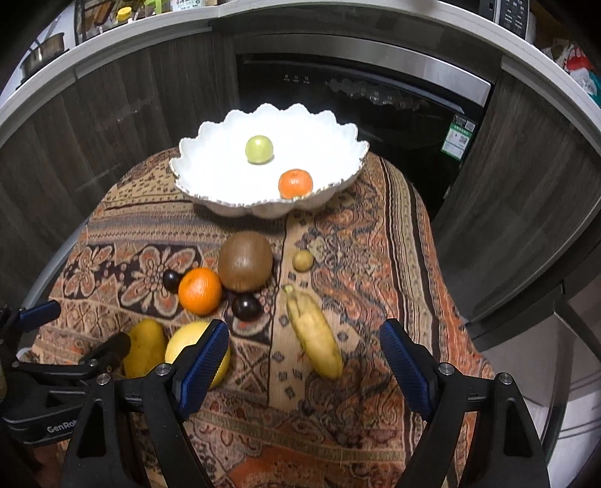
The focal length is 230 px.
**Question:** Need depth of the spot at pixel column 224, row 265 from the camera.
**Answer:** 0.212 m.

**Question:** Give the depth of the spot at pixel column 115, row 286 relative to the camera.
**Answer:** 0.228 m.

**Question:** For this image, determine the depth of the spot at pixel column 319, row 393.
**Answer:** 0.181 m.

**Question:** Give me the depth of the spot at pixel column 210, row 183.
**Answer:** 0.320 m.

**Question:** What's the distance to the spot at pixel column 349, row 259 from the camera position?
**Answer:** 0.264 m.

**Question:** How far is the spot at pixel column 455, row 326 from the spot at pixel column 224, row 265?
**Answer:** 0.256 m.

